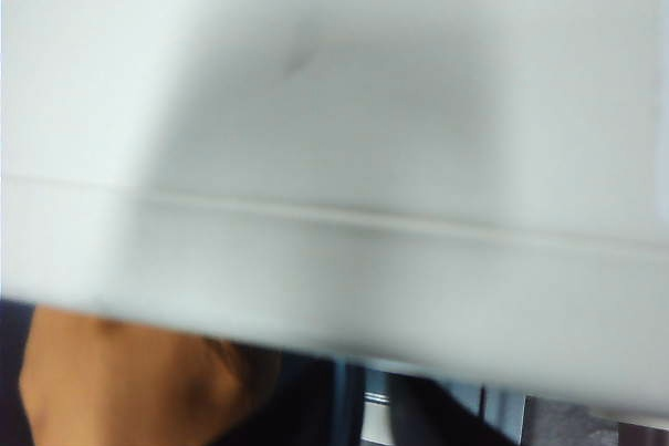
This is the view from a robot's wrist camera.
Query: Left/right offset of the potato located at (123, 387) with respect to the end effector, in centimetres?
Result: Left: 5.4 centimetres.
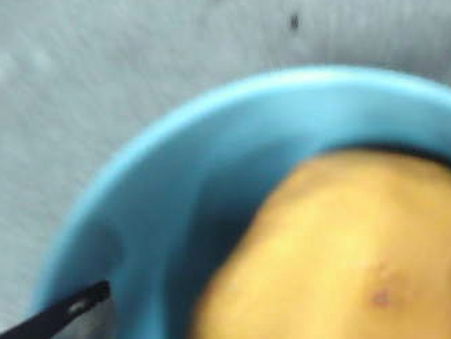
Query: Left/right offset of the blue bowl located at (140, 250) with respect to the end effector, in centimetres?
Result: Left: 3.9 centimetres.
